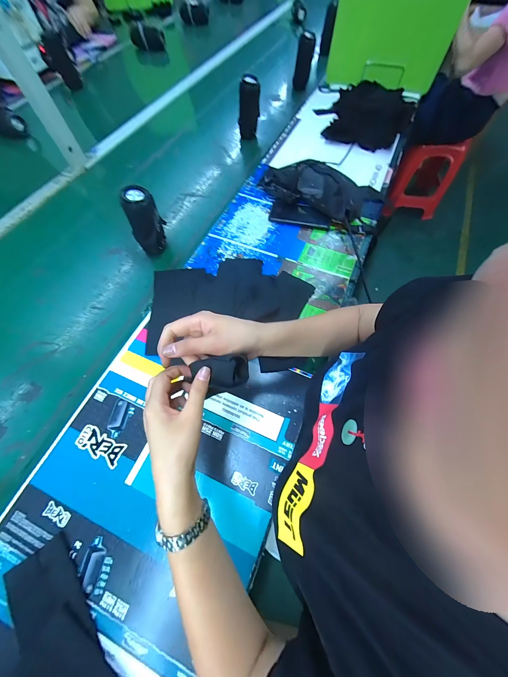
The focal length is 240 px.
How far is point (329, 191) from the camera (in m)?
0.645
